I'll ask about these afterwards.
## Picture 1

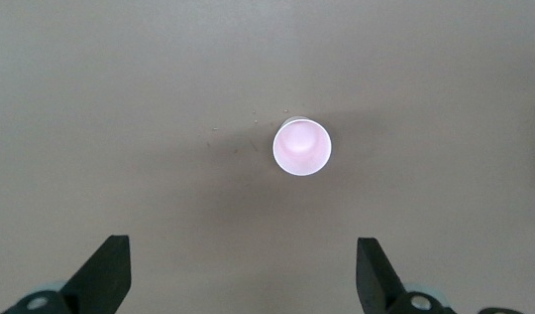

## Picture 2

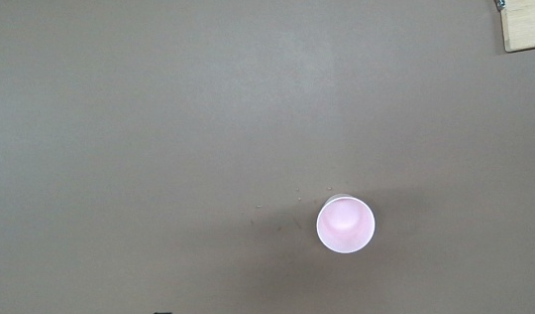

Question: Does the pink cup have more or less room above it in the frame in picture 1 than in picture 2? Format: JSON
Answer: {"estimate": "less"}

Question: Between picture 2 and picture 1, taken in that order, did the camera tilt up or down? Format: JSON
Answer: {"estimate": "down"}

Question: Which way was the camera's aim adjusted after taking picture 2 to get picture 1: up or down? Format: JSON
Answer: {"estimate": "down"}

